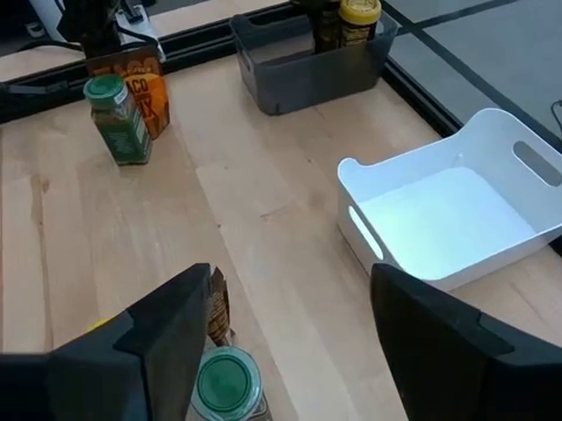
### To place the green-lidded jar at pixel 116,112 at the white tray at pixel 454,208, which direction across the image would it travel, left or right?
Right.

### Imagine someone sliding the green-lid jar at pixel 227,391 over to the white tray at pixel 454,208. Right or left, in the image?
Right.

### Toward the green-lidded jar at pixel 116,112: does the green-lid jar at pixel 227,391 go closer to the camera or farther from the camera?
Farther.

### With respect to the picture, does the white tray at pixel 454,208 head down or up to reach the green-lidded jar at pixel 116,112?
Up.

### Quick one: is the white tray at pixel 454,208 farther from the lens than the green-lid jar at pixel 227,391, or closer?
Farther.

